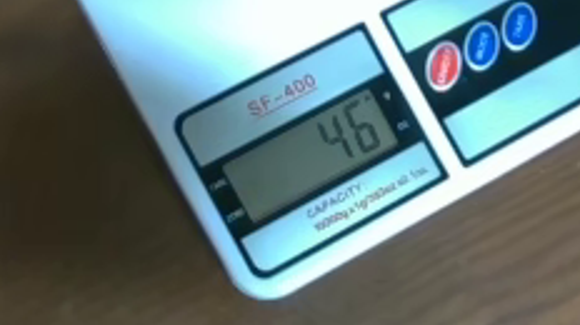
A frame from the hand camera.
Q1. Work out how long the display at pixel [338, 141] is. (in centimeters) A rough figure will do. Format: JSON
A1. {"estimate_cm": 5}

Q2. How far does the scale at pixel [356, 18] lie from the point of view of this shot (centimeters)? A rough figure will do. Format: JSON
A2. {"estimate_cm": 25}

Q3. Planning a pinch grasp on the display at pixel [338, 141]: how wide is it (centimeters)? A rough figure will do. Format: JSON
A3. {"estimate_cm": 2}

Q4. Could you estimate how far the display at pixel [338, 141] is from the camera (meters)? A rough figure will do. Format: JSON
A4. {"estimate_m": 0.25}

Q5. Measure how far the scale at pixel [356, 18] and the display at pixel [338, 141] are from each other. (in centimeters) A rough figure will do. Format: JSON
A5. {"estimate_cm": 4}

